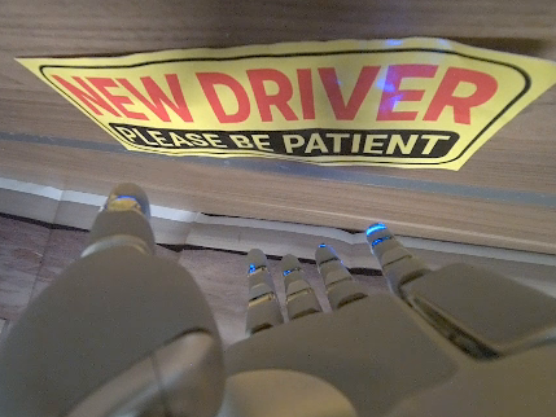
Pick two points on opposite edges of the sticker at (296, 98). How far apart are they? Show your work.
Actual span ≈ 26.1 cm
Edge pixels: (57, 91), (524, 106)
Span in pixels = √((524 − 57)² + (106 − 91)²) = 467 px
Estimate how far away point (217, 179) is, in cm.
29.3
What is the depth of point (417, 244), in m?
0.35
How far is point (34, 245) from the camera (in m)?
0.45
